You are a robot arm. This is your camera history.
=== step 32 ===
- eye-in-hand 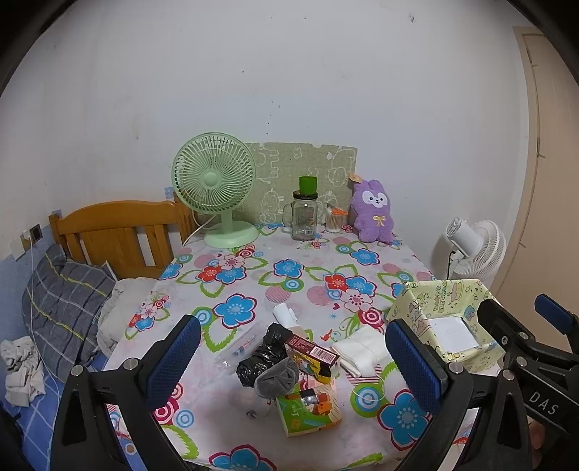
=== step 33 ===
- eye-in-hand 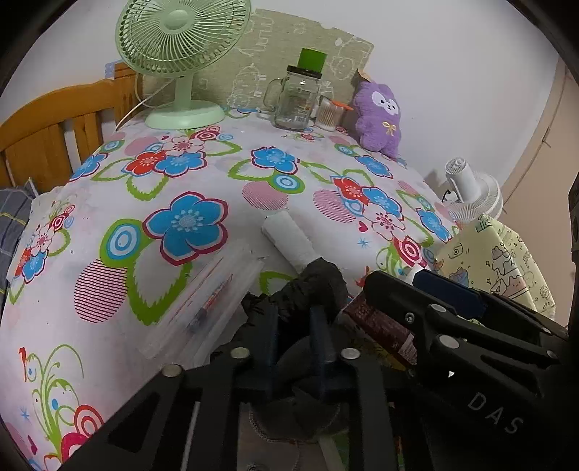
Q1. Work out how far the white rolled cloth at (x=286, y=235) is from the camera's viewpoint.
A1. The white rolled cloth at (x=286, y=235) lies at roughly 19.4 cm from the camera.

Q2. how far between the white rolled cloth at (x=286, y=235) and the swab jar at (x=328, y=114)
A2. Taking depth into account, the white rolled cloth at (x=286, y=235) and the swab jar at (x=328, y=114) are 42.2 cm apart.

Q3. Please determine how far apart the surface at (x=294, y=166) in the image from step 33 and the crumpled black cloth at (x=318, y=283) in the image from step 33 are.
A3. The surface at (x=294, y=166) in the image from step 33 and the crumpled black cloth at (x=318, y=283) in the image from step 33 are 23.7 cm apart.

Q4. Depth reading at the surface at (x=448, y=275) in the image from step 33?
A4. The surface at (x=448, y=275) in the image from step 33 has a depth from the camera of 21.5 cm.

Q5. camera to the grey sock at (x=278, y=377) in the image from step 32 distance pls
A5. The depth at the grey sock at (x=278, y=377) in the image from step 32 is 23.2 cm.

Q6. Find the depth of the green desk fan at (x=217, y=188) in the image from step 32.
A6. The camera is separated from the green desk fan at (x=217, y=188) in the image from step 32 by 49.6 cm.

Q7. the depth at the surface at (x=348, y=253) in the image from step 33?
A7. Along the camera's viewing axis, the surface at (x=348, y=253) in the image from step 33 is 22.2 cm out.

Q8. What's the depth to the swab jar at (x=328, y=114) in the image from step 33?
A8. The range from the camera to the swab jar at (x=328, y=114) in the image from step 33 is 45.6 cm.

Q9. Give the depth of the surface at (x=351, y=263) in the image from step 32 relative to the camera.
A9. The distance between the camera and the surface at (x=351, y=263) in the image from step 32 comes out to 56.2 cm.

